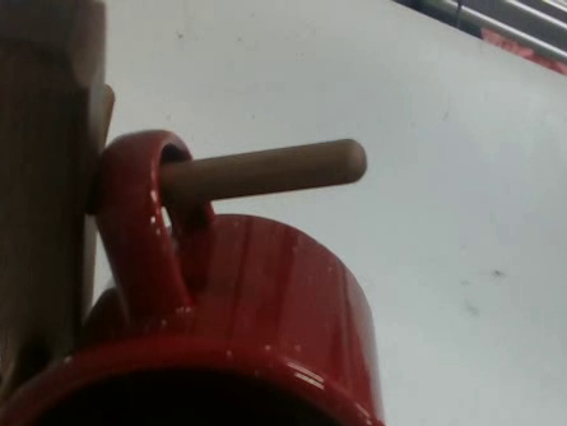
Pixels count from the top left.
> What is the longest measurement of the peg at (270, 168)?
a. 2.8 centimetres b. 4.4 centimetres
b
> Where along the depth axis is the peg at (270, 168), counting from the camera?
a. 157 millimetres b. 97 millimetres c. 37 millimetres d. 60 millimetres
a
